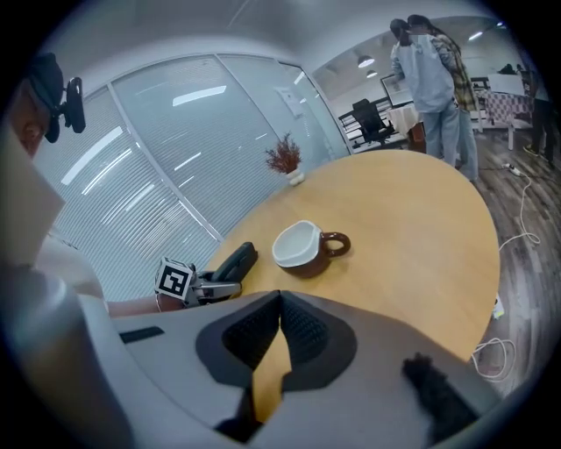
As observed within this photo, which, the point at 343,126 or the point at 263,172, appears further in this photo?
the point at 343,126

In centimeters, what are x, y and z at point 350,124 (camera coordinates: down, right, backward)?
(-208.9, 139.2, -217.3)

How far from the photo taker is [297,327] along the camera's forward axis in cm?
7.6

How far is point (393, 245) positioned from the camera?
17.3 cm

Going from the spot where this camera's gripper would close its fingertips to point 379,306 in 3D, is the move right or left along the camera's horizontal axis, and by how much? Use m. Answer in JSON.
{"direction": "right", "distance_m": 0.127}

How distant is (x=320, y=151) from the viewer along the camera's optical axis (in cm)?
166.3

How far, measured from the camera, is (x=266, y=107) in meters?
1.086

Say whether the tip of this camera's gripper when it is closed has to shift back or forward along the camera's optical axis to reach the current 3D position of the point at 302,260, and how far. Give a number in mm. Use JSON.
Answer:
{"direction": "forward", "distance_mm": 94}

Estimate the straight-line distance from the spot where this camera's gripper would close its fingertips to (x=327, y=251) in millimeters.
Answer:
135

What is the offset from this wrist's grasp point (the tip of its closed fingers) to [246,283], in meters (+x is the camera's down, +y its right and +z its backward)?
(0.100, -0.087, -0.214)

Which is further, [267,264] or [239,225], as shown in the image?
[239,225]

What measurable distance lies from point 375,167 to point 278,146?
17.61 inches

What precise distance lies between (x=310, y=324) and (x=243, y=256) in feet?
1.007

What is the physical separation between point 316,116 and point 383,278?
7.842ft

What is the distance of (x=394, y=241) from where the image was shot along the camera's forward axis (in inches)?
6.89

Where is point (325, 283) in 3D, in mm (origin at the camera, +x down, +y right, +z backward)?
(96, 70, -201)

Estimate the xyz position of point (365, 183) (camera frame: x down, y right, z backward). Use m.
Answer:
(-0.122, 0.245, -0.344)

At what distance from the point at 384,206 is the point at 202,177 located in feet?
3.120

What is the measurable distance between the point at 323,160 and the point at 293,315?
76.76 inches

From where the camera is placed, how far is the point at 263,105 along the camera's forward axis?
1059mm

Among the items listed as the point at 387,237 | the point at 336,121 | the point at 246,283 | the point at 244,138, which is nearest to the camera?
the point at 387,237

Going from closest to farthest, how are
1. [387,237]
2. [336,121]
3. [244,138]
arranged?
1. [387,237]
2. [244,138]
3. [336,121]

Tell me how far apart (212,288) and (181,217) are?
66.2cm

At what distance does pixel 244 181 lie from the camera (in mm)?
962

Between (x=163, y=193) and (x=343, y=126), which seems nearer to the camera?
(x=163, y=193)

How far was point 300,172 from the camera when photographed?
68.7cm

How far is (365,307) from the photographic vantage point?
13.7 centimetres
